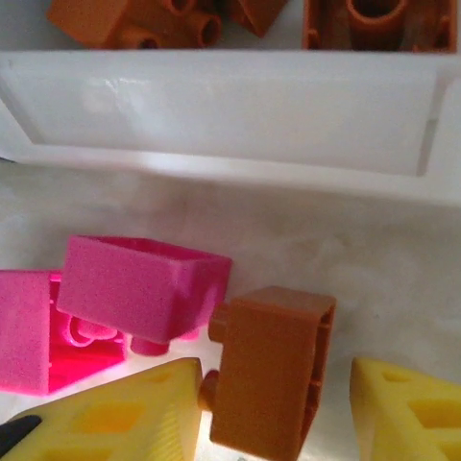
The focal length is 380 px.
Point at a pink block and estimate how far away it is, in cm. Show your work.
Location: (40, 352)
Edges: (56, 273), (56, 390)
Apparent span = 390 - 273 = 117 px
True span ~ 3.1 cm
Depth = focal length * true span / apparent span = 380 * 3.1 / 117 = 10.1 cm
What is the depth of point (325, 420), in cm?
10.5
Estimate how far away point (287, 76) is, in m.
0.065
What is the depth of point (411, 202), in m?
0.101
